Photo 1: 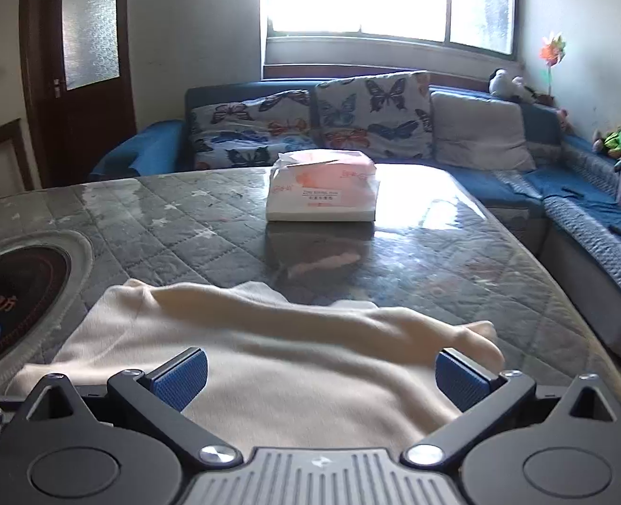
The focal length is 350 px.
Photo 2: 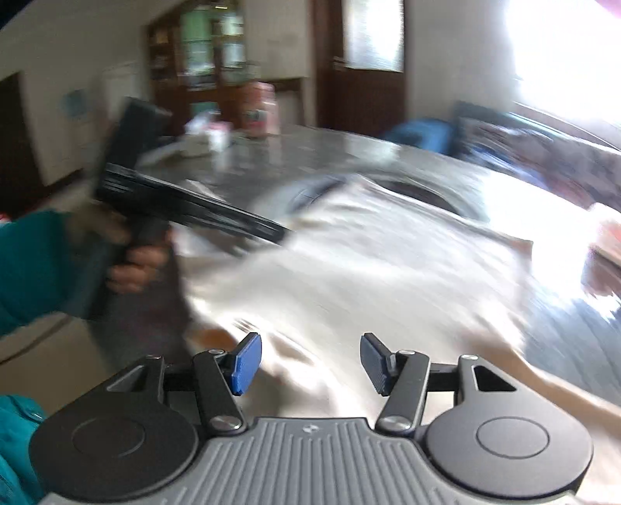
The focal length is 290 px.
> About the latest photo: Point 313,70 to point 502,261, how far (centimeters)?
250.5
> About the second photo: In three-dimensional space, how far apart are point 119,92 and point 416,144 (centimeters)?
387.8
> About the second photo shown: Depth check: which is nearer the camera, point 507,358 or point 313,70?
point 507,358
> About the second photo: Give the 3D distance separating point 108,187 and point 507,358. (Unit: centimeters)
30.6
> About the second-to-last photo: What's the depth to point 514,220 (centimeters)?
136.2
